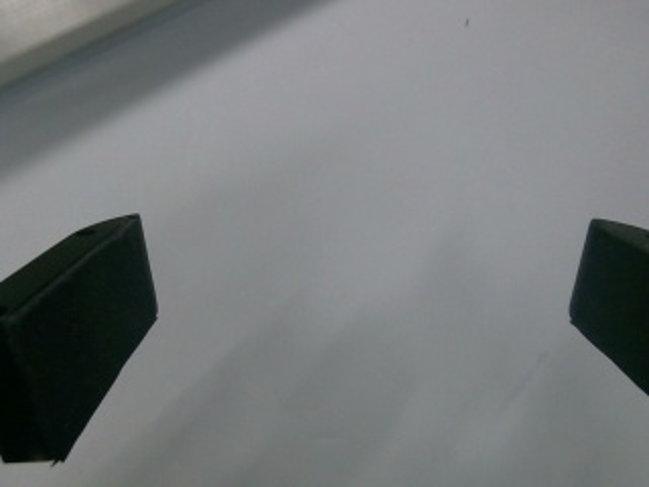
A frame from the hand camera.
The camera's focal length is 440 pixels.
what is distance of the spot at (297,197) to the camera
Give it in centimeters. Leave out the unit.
16.0
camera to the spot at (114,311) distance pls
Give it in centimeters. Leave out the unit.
8.2
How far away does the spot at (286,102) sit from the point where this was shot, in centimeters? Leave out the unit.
18.5
